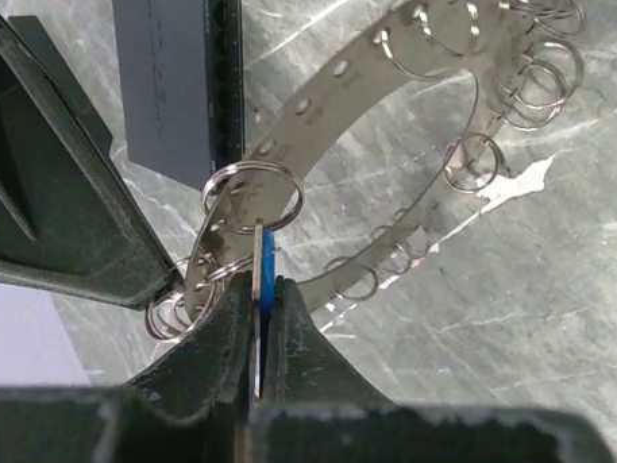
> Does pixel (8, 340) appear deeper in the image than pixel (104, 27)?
Yes
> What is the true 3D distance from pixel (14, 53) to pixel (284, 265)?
I'd say 21.7 cm.
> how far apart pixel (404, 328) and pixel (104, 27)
Estimated: 31.5 cm.
